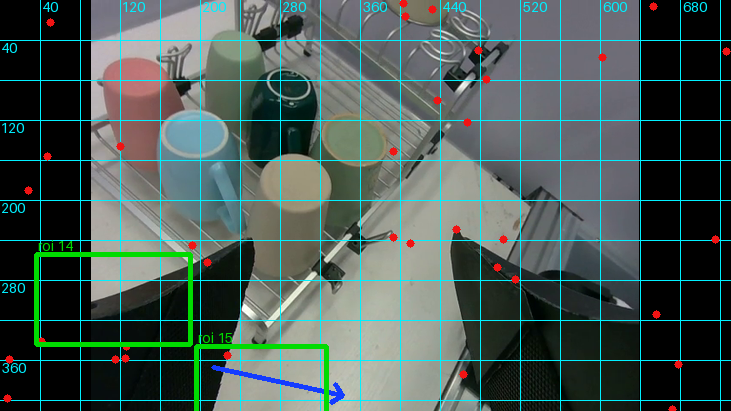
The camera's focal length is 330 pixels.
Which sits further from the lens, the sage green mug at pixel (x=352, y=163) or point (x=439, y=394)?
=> I'd go with point (x=439, y=394).
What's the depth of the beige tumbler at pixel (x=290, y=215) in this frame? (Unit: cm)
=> 27.8 centimetres from the camera.
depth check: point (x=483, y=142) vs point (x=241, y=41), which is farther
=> point (x=483, y=142)
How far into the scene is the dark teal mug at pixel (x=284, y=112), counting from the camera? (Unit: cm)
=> Maybe 35.5 centimetres.
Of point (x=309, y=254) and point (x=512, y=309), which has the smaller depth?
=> That's point (x=512, y=309).
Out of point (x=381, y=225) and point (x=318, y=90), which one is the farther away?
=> I'd go with point (x=318, y=90).
